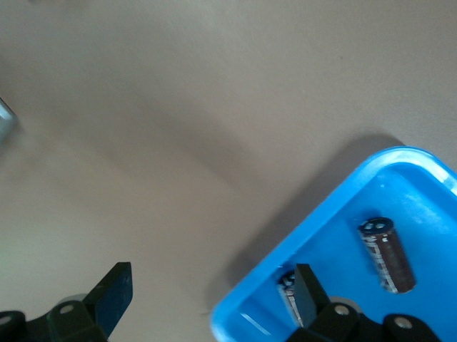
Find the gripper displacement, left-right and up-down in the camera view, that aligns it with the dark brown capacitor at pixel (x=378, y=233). Right 134 mm, up 7 mm.
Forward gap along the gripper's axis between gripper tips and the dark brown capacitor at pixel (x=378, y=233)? Around 67 mm.
